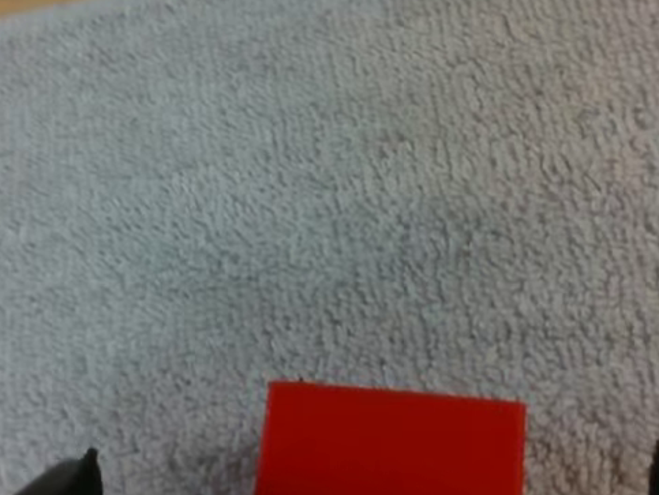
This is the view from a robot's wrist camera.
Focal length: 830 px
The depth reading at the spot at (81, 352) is 176 millimetres.
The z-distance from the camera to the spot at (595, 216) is 166 millimetres.
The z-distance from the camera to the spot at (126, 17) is 202 millimetres.
